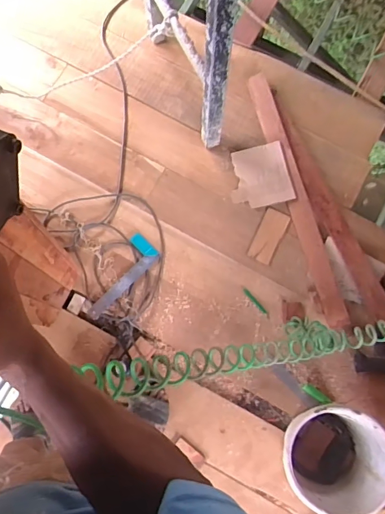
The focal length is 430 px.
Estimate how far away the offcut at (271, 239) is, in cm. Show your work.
Endpoints: (280, 211), (256, 260)
Physical size ~ 18.5 cm
Size in the image = sqrt((280 - 256)**2 + (260 - 211)**2) = 55 px
Distance = focal length * physical size / size in the image = 430 * 18.5 / 55 = 144.6 cm
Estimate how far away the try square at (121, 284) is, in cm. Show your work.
Endpoints: (153, 245), (87, 314)
Physical size ~ 32.5 cm
Size in the image = sqrt((153 - 87)**2 + (314 - 245)**2) = 95 px
Distance = focal length * physical size / size in the image = 430 * 32.5 / 95 = 147.1 cm
